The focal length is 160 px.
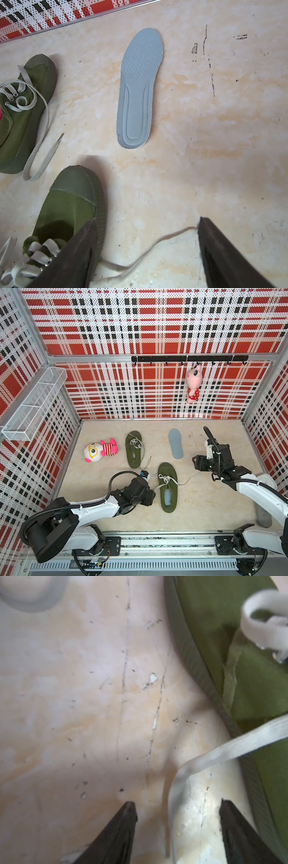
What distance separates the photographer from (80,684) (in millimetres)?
122

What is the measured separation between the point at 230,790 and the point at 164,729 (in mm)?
72

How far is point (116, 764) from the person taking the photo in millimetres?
117

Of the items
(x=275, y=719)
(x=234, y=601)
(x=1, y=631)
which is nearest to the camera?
(x=275, y=719)

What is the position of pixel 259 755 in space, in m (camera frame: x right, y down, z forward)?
(0.068, 0.020, 0.084)

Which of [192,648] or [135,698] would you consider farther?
[135,698]

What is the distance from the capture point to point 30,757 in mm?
113

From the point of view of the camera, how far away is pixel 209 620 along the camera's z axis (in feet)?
0.313

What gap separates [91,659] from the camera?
125 mm

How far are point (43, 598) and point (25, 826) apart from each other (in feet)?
0.444

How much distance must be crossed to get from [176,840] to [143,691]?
0.340ft

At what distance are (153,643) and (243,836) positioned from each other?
5.07 inches

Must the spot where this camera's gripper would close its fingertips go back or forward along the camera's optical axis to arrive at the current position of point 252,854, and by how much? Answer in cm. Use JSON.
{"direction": "back", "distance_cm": 4.2}

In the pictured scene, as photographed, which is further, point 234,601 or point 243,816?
point 234,601

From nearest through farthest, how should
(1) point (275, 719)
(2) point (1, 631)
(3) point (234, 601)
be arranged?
(1) point (275, 719), (3) point (234, 601), (2) point (1, 631)

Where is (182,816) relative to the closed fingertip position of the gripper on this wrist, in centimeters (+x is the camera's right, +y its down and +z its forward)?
(0.9, 1.7, 2.2)

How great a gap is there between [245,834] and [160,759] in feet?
0.224

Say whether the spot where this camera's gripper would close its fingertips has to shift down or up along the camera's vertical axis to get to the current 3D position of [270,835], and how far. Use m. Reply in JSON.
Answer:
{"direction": "down", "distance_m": 0.026}

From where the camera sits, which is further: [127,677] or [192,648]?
[127,677]

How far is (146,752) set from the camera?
12.0cm

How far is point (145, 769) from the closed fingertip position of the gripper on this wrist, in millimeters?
34

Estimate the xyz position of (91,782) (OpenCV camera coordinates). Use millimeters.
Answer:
(-32, 38, 114)

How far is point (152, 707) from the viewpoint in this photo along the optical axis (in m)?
0.124

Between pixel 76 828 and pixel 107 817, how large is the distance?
1.8 centimetres

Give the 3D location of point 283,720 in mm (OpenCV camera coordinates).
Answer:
(68, 0, 66)

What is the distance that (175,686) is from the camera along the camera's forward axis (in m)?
0.128

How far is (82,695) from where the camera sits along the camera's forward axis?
121 millimetres
